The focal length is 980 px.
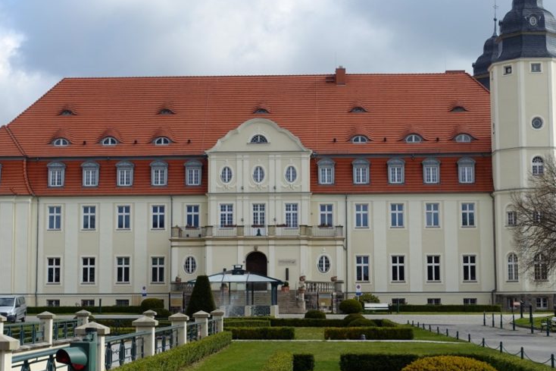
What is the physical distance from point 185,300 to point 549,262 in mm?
21105

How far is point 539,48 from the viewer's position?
58.5m

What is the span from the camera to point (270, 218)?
198 ft

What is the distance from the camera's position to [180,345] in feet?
85.7

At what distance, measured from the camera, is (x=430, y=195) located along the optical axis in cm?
6084

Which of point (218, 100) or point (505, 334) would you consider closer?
point (505, 334)

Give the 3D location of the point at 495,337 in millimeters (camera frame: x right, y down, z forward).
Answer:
(8285, 5782, 37348)

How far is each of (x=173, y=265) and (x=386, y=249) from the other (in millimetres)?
13272

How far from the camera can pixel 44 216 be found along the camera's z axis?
61.3m

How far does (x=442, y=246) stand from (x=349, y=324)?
69.5 ft

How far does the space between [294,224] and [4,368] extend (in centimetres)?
4691

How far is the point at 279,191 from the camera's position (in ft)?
198

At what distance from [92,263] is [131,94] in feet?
39.1

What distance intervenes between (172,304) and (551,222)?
23460mm

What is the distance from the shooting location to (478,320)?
162ft

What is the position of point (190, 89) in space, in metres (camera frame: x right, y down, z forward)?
(-5.93, -6.53, 66.09)

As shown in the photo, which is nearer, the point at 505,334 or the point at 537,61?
the point at 505,334

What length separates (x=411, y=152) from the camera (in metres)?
61.0

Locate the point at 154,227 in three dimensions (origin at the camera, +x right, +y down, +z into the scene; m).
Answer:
(-7.79, 2.67, 61.39)

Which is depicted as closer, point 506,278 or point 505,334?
point 505,334

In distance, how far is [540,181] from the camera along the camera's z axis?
55.6m
